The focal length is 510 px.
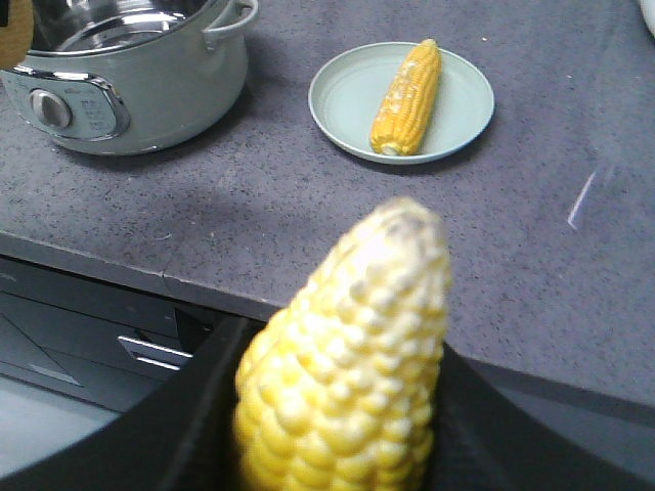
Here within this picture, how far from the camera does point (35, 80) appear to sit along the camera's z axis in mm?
444

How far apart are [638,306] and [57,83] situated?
1.715 feet

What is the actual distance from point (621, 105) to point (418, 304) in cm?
59.0

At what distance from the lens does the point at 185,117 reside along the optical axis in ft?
1.713

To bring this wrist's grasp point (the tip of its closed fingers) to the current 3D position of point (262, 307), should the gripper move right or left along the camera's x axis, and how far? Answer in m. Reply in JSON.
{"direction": "left", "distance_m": 0.057}

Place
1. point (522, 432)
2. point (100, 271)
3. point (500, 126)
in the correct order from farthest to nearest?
point (500, 126)
point (100, 271)
point (522, 432)

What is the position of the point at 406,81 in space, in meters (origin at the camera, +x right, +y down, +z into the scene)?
(0.087, -0.161, 0.558)

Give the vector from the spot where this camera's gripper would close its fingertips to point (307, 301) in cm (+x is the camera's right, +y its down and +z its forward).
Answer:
(-0.4, -1.7, -3.0)

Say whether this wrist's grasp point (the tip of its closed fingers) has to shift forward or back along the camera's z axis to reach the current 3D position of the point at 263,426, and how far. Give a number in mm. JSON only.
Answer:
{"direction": "back", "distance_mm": 38}

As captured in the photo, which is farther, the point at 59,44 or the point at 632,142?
the point at 59,44

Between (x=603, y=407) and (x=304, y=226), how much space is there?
29.2cm

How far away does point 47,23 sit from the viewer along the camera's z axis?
0.621m

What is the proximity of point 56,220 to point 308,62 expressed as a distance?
34.2cm

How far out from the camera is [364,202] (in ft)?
1.636

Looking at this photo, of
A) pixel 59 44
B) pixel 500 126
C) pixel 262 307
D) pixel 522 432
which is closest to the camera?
pixel 522 432

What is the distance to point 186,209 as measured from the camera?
50.3 centimetres

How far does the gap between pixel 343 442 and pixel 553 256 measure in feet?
1.370

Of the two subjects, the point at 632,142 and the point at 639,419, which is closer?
the point at 639,419

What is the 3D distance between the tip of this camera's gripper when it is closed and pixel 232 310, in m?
0.359

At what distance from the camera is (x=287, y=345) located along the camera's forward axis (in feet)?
0.280

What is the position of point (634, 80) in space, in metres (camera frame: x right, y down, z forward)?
(0.352, -0.170, 0.589)

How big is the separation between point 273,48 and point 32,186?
32.9 cm

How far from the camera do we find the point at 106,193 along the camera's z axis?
51.9 centimetres

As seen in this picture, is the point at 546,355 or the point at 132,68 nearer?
the point at 546,355

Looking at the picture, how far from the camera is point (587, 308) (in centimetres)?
41.4

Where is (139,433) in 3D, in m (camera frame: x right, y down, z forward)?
(-0.026, 0.029, 0.071)

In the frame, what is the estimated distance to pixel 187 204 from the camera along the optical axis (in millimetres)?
508
